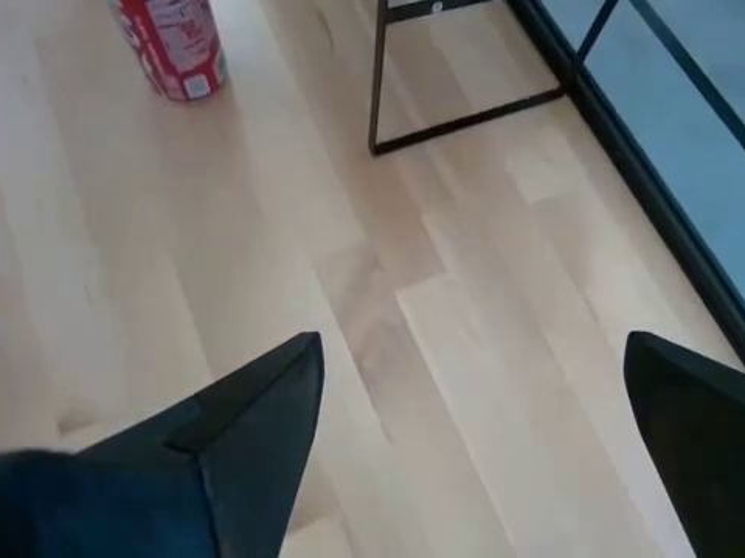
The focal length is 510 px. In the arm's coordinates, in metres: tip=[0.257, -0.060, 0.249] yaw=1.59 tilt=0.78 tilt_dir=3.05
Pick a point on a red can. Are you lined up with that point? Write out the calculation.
Red can: at (169, 25)
Spot straight below the gripper: (402, 460)
Error right in the picture ≈ -0.177 m
Error up in the picture ≈ 0.273 m
Picture right, in the arm's axes = (cos(yaw), sin(yaw)) = (cos(1.59), sin(1.59)) = (-0.019, 1.000)
Picture up, in the arm's axes = (-sin(yaw), cos(yaw)) = (-1.000, -0.019)
Move = error right × picture right + error up × picture up = -0.177 × (-0.019, 1.000) + 0.273 × (-1.000, -0.019) = (-0.270, -0.182) m
Target = tip + move = (0.257, -0.060) + (-0.270, -0.182) = (-0.013, -0.242) m
Distance to move = √((-0.270)² + (-0.182)²) = 0.326 m
Lined up (within 0.02 m)? 0.326 ≥ 0.02, so no
